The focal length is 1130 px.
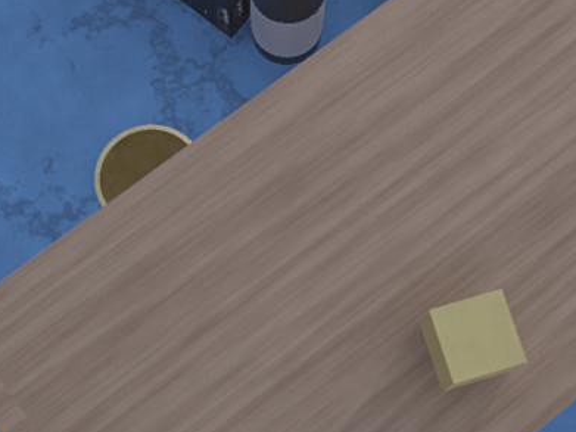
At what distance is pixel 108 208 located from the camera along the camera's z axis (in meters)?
0.552

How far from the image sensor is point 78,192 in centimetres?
80.0

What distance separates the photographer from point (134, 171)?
0.774 metres

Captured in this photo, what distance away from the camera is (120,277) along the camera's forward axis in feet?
1.782

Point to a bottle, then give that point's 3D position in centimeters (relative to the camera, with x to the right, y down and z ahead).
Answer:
(288, 0), at (0.0, -14.0, 73.5)

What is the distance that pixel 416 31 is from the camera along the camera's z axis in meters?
0.577

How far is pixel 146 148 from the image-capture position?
752 mm

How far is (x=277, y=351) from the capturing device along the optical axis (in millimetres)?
536

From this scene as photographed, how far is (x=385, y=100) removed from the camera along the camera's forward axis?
0.567m

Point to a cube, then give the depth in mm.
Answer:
(472, 339), 504 mm
